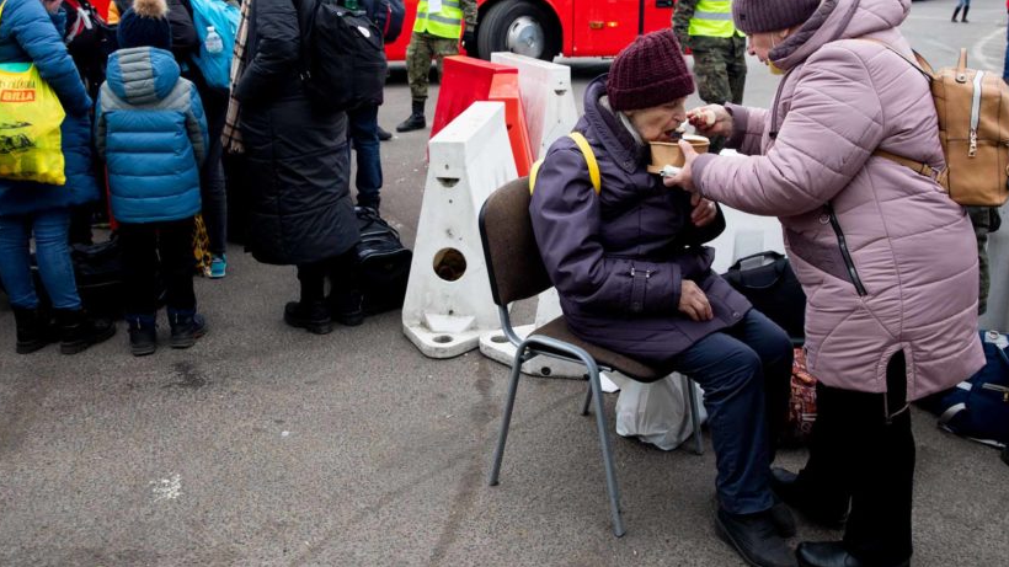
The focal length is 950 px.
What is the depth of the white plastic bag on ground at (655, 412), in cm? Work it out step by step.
Edge pixels: (614, 413), (706, 413)
Actual size: about 33.9 cm
Apparent size = 706 - 614 = 92 px
Distance from the camera = focal length * actual size / apparent size = 950 * 33.9 / 92 = 350.1 cm
